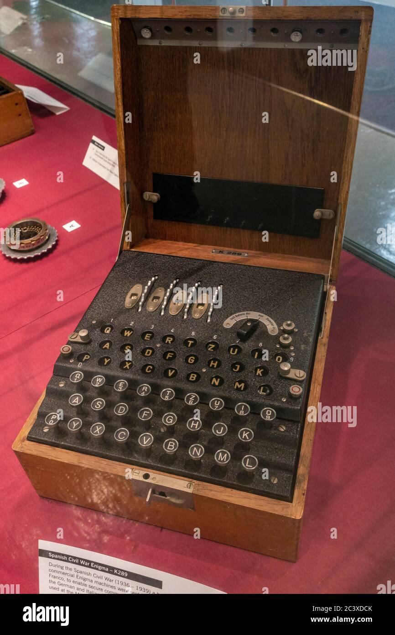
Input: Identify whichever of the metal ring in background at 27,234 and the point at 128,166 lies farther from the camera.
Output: the metal ring in background at 27,234
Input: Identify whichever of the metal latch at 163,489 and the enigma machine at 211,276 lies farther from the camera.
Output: the enigma machine
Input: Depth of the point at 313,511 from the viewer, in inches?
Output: about 32.0 inches
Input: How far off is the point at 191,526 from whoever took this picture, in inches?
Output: about 31.0 inches
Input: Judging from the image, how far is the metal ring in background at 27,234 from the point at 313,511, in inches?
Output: about 21.5 inches
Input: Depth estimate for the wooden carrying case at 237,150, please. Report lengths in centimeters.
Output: about 89.9 centimeters
